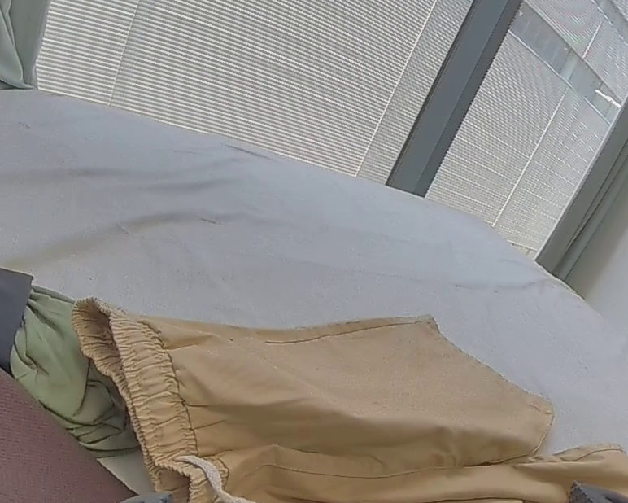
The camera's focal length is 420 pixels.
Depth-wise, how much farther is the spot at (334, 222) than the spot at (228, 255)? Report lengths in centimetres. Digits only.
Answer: 30.6
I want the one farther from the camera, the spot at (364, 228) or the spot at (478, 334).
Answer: spot at (364, 228)
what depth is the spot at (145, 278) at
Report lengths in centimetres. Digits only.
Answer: 43.4
